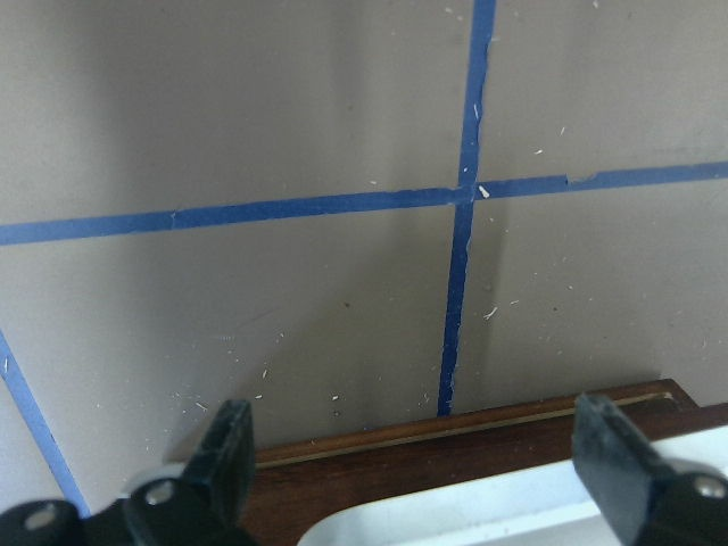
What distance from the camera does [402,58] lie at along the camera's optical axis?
0.746 feet

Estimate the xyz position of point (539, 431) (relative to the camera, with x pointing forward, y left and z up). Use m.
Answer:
(0.338, -0.106, -0.102)

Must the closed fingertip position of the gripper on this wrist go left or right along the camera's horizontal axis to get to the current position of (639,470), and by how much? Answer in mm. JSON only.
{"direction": "right", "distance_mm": 42}

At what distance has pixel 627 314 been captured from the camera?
333 mm

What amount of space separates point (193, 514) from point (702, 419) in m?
0.35

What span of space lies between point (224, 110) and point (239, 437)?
0.486ft

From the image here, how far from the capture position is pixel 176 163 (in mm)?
234

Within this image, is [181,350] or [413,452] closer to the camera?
[181,350]

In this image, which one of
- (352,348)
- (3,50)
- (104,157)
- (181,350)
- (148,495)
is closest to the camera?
(148,495)

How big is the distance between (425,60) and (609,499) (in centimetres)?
18.4

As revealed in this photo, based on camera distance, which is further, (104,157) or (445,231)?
(445,231)

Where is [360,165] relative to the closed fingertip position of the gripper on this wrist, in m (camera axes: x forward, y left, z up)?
(0.090, 0.018, 0.089)

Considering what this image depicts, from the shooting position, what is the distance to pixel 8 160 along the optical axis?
220mm

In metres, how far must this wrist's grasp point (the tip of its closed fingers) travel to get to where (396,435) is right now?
0.19

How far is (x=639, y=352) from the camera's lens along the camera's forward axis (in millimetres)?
353

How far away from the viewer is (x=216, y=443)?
0.386 feet

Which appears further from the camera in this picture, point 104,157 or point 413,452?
point 413,452

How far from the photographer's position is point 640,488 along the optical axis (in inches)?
4.05

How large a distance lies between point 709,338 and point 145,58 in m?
0.37

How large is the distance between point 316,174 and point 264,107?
0.04 m

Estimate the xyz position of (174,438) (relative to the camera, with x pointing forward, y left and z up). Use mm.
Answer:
(319, 119, -100)

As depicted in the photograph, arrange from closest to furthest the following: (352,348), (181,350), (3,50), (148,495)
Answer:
(148,495) → (3,50) → (181,350) → (352,348)

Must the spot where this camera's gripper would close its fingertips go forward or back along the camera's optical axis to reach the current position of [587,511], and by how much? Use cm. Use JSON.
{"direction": "forward", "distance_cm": 7.1}

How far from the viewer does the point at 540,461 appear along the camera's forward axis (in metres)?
0.32

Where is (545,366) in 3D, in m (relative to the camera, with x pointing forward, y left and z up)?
(0.345, -0.112, -0.061)

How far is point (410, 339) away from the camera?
31.1 centimetres

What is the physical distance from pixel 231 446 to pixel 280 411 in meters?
0.21
